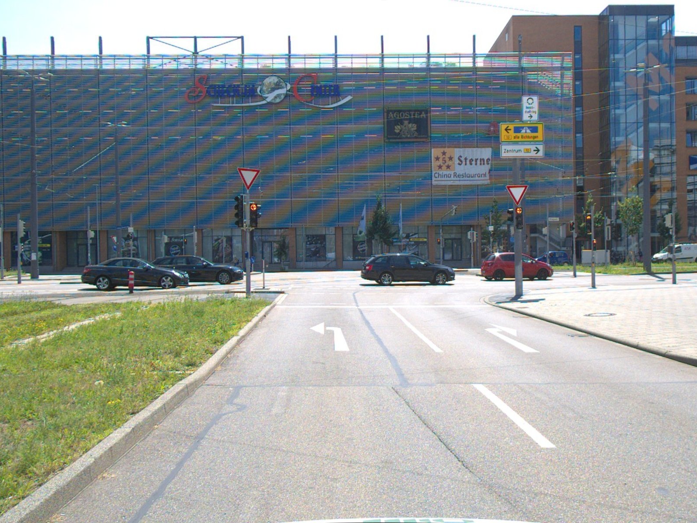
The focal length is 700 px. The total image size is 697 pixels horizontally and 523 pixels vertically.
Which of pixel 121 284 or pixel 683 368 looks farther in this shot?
pixel 121 284

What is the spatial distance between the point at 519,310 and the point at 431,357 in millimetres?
9179

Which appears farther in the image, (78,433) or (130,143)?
(130,143)

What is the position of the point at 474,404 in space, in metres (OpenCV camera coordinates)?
(1.35, 1.46, 7.49)

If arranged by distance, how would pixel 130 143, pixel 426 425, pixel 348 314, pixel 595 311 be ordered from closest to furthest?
pixel 426 425
pixel 595 311
pixel 348 314
pixel 130 143

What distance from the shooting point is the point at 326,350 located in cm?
1178

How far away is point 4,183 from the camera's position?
267 feet

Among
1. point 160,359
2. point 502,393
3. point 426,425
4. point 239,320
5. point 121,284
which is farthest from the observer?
point 121,284

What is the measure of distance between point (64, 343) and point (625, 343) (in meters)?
9.82

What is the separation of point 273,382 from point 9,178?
82.4 m

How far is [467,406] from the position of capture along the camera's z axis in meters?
7.35

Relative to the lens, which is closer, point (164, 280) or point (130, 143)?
point (164, 280)

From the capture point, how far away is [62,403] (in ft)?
23.2

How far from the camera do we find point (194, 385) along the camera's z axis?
8181 millimetres

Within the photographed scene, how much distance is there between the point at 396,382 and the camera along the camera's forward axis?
888 cm

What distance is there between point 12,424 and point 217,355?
14.6ft

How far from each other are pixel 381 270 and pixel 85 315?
18.3 meters

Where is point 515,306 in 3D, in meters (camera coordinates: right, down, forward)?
(5.06, 1.29, 21.11)

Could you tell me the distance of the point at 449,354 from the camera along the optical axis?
11350 millimetres

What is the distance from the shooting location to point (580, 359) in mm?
10792

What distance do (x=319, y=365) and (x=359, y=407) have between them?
2.93m

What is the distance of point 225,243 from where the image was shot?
72.6 meters

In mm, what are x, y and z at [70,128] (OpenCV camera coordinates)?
(-31415, -14357, 81015)
